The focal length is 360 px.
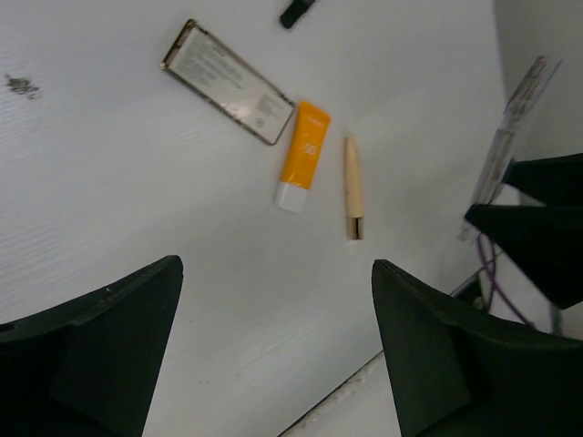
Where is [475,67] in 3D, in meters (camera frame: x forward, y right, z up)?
(0.522, 0.279, 0.232)

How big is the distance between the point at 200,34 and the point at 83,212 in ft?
0.61

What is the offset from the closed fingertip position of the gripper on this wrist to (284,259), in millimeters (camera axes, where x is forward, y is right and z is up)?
(249, 2, -23)

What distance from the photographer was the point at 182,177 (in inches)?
13.04

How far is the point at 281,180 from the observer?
0.38 m

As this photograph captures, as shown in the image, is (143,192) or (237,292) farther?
(237,292)

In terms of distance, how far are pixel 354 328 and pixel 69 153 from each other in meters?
0.37

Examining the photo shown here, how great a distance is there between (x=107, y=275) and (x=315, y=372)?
273 millimetres

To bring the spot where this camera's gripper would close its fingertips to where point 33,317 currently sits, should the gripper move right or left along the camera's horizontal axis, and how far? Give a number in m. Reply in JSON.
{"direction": "left", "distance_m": 0.055}

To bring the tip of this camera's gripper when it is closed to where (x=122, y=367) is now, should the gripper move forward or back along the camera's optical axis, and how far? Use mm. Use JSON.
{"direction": "back", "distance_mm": 52}

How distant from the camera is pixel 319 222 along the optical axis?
0.41 meters

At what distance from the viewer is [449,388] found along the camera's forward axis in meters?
0.08

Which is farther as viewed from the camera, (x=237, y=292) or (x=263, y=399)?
(x=263, y=399)

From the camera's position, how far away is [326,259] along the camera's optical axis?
428 millimetres

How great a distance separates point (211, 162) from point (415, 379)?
0.29m

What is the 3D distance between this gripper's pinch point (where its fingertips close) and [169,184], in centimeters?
21.1

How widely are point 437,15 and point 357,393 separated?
521 mm

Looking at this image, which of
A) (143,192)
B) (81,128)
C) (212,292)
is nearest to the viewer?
(81,128)

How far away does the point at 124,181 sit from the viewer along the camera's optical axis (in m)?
0.31

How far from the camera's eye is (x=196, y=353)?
36.0cm

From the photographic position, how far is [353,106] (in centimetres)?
41.8

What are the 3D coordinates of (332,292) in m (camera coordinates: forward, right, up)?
(0.439, 0.056, -0.084)

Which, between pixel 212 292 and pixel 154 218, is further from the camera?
pixel 212 292

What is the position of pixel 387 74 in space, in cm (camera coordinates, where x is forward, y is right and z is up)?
(43.8, 12.4, 18.6)

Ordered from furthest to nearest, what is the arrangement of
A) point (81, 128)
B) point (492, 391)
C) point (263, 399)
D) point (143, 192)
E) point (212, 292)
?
point (263, 399) > point (212, 292) > point (143, 192) > point (81, 128) > point (492, 391)

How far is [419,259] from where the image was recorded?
511mm

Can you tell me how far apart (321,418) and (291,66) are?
1.396ft
